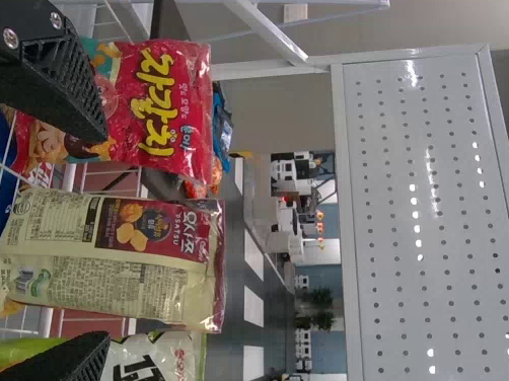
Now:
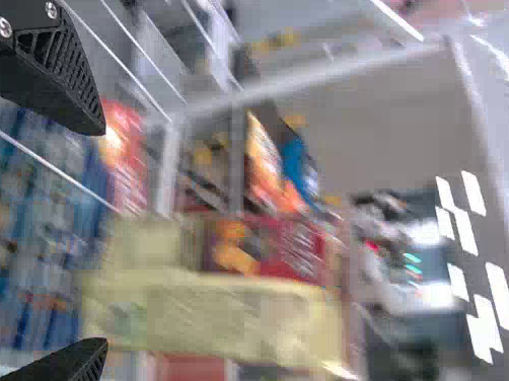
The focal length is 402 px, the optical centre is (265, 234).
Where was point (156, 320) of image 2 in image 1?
[60, 283]
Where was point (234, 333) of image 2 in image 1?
[126, 296]
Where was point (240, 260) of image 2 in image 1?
[136, 238]
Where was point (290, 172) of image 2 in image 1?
hidden
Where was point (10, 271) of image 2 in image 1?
out of view
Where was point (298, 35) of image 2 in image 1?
out of view
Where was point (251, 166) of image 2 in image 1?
hidden
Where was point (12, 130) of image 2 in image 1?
out of view
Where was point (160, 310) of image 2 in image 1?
[64, 275]
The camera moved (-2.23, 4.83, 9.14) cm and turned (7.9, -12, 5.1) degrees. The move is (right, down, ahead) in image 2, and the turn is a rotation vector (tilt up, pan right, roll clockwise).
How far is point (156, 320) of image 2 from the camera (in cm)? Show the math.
Match in image 1: (60, 283)
Lens distortion: small
Without the rotation = (60, 283) rotated by (-7.9, 12, -5.1) degrees = (160, 348)
Disparity in y = 348 - 320 = 28 px
Pixels from centre = 348 - 234 = 114 px
Depth = (focal length · move down - pixels from centre · move ahead) / disparity = (402 · 4.83 - 114 · 9.14) / 28 = (1941.66 - 1041.96) / 28 = 899.7 / 28 = 32.1 cm
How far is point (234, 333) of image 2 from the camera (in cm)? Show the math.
Match in image 1: (126, 296)
Lens distortion: small
Without the rotation = (126, 296) rotated by (-7.9, 12, -5.1) degrees = (221, 358)
Disparity in y = 358 - 333 = 25 px
Pixels from centre = 358 - 234 = 124 px
Depth = (focal length · move down - pixels from centre · move ahead) / disparity = (402 · 4.83 - 124 · 9.14) / 25 = (1941.66 - 1133.36) / 25 = 808.3 / 25 = 32.3 cm
